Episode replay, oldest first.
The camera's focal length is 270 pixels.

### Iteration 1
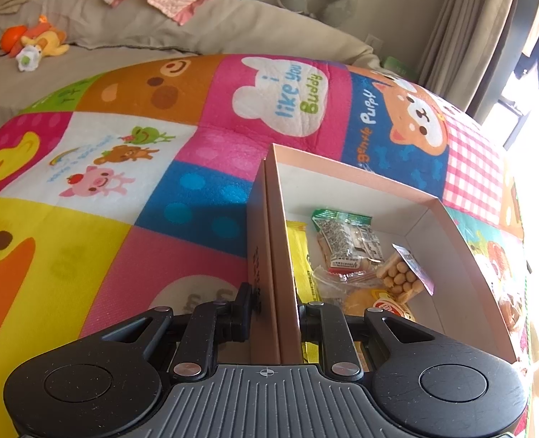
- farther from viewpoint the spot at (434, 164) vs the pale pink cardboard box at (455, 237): the spot at (434, 164)
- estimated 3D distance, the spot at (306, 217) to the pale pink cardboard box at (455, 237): 0.147 m
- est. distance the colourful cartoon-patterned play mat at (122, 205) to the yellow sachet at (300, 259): 0.150 m
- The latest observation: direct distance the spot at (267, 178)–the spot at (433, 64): 1.019 m

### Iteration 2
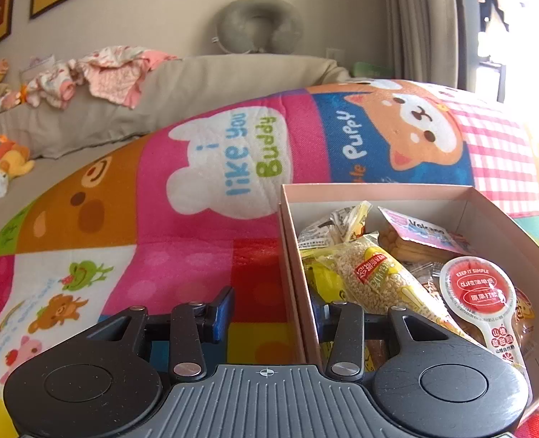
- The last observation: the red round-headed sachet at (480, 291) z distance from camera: 0.125 m
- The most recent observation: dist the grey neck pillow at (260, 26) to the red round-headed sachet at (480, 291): 1.069 m
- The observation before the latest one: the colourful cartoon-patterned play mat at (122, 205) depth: 0.198 m
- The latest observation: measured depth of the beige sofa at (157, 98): 0.798 m
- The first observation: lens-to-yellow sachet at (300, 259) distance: 0.190 m
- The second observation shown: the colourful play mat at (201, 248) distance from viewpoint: 0.237 m
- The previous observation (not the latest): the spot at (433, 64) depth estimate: 0.753 m
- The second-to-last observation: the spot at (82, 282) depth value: 0.141 m
